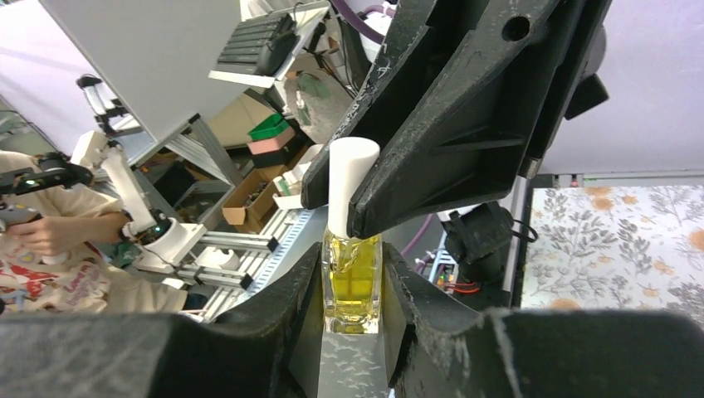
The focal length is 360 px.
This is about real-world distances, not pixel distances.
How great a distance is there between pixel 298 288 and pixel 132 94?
2214mm

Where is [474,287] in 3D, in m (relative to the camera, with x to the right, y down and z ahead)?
(0.183, 0.129, 0.550)

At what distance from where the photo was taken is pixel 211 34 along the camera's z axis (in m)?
2.118

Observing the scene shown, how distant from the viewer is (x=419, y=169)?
0.117 m

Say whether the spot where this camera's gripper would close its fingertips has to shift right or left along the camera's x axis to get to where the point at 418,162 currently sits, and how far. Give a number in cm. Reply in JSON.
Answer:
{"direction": "right", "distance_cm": 2.1}

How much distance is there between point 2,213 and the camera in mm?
662

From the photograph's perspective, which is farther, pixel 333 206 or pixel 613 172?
pixel 613 172

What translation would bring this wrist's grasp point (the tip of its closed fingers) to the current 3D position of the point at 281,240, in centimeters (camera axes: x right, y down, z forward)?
(-17.4, 6.9, 69.5)

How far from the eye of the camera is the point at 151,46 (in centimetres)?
189.7

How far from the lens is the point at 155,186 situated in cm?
243.0

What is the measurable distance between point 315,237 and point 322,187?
2.285 ft

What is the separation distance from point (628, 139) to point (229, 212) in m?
2.052

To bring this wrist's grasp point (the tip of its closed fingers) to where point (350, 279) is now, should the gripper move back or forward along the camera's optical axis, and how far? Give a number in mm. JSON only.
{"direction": "back", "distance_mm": 31}

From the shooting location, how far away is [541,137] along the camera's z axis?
6.05 inches

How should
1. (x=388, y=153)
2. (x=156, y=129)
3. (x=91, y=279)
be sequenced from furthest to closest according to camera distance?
(x=156, y=129) → (x=91, y=279) → (x=388, y=153)

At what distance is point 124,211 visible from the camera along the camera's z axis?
0.894 metres

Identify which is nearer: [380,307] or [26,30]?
[380,307]

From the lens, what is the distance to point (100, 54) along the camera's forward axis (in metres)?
1.733

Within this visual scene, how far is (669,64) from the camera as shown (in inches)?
21.29

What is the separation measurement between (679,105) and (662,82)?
2.07 inches

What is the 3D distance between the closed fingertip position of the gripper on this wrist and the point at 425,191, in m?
0.041

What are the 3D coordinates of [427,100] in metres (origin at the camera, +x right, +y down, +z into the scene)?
(0.023, -0.032, 0.113)

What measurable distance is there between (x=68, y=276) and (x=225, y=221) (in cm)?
155.2

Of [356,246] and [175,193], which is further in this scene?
[175,193]

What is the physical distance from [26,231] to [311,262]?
2.780 feet

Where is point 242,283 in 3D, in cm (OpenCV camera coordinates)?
(-23.8, 16.8, 75.2)

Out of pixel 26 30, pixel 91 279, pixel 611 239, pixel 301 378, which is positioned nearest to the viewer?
pixel 301 378
